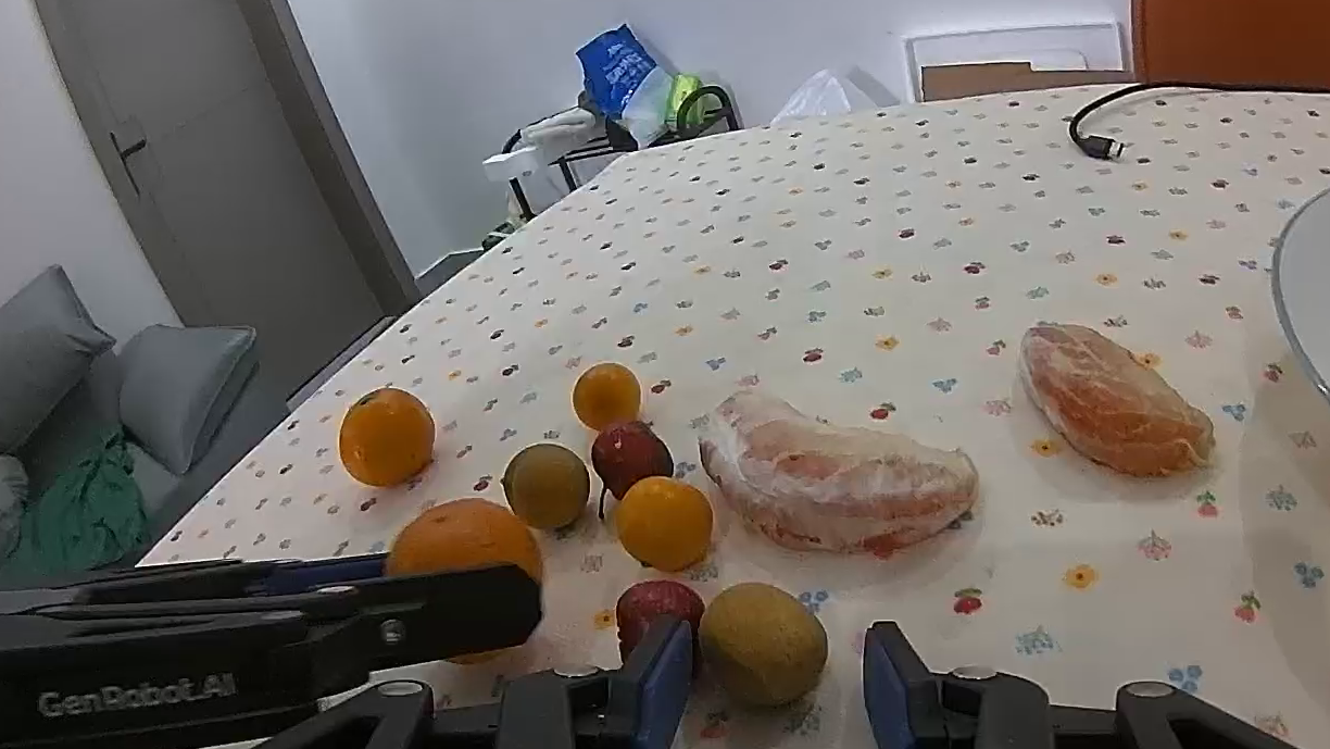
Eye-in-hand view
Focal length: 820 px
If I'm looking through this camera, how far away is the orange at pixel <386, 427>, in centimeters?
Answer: About 28.0 cm.
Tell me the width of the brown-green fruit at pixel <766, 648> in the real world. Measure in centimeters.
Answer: About 2.7 cm.
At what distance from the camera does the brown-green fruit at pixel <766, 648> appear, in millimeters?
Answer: About 159 mm.
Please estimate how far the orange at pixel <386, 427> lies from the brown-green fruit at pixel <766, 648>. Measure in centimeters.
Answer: About 19.4 cm.
